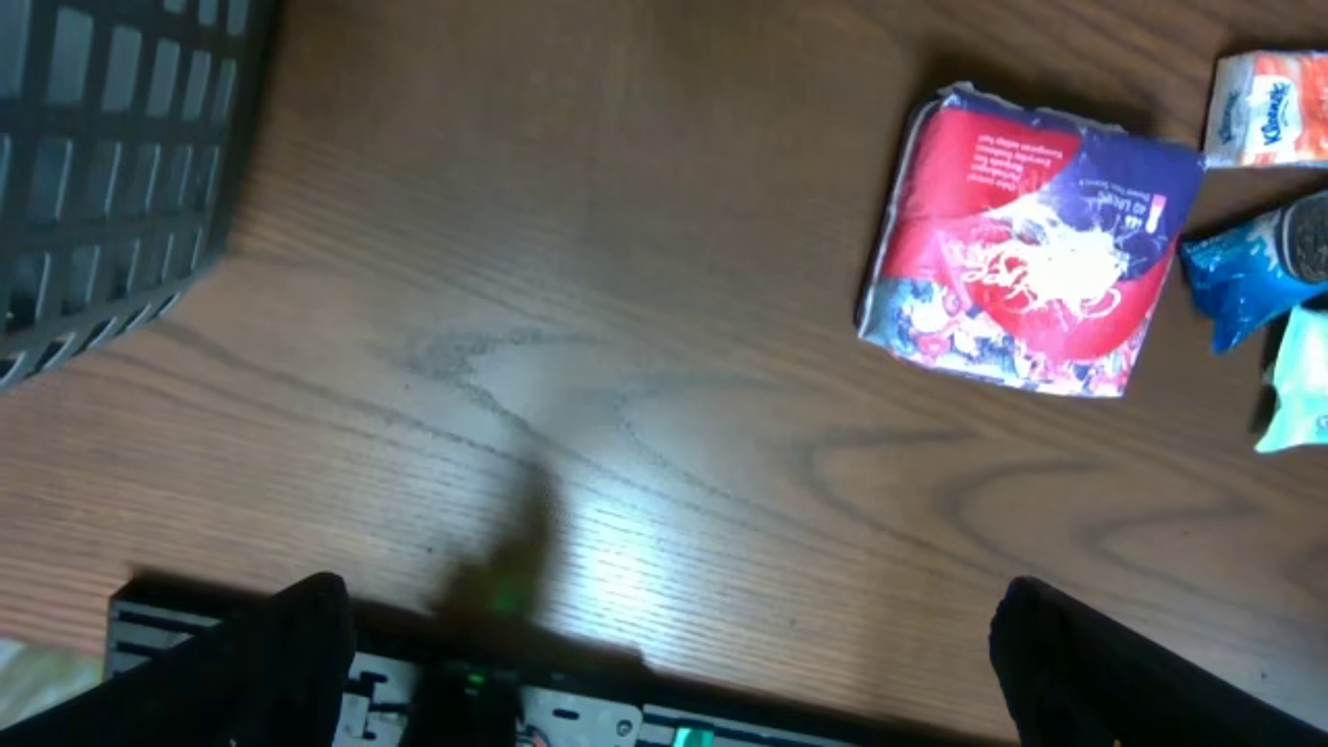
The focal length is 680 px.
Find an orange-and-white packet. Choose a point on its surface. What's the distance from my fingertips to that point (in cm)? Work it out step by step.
Where the fingertips would meet: pixel (662, 613), depth ~ 9.5 cm
Orange-and-white packet: pixel (1270, 90), depth ~ 31.9 cm
Forward = object depth - fingertip depth = 31.9 - 9.5 = 22.4 cm
Right of the fingertips ~ 28.9 cm
Down from the fingertips ~ -17.0 cm
Distance = sqrt(forward**2 + right**2 + down**2) = sqrt(22.4**2 + 28.9**2 + (-17.0)**2) = 40.3 cm
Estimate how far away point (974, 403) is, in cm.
38.4
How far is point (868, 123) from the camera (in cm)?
34.2
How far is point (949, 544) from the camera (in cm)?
40.6
